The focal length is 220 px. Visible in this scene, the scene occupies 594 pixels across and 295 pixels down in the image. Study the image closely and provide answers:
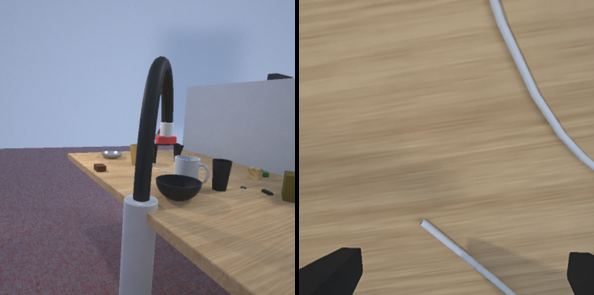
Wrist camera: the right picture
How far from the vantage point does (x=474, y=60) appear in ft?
0.415

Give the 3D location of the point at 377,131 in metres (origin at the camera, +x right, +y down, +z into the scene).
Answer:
(-0.043, -0.010, 0.139)

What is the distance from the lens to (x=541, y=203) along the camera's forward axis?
0.142m

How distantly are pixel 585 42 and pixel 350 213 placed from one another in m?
0.183

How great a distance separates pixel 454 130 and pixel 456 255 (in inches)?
3.53

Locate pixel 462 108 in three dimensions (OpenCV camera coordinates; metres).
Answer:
(0.010, -0.024, 0.133)

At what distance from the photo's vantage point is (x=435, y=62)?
12.8 centimetres

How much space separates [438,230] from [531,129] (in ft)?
0.300

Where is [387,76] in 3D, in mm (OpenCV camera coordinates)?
(-35, -42, 132)

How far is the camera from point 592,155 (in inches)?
5.23

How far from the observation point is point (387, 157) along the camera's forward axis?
0.467 ft

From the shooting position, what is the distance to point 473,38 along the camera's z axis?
0.407 ft

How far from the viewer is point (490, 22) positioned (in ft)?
0.399

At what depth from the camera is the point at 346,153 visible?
0.471 feet

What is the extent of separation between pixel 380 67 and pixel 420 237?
11.4cm

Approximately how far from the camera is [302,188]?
15.1 centimetres

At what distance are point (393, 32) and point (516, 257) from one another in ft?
0.551
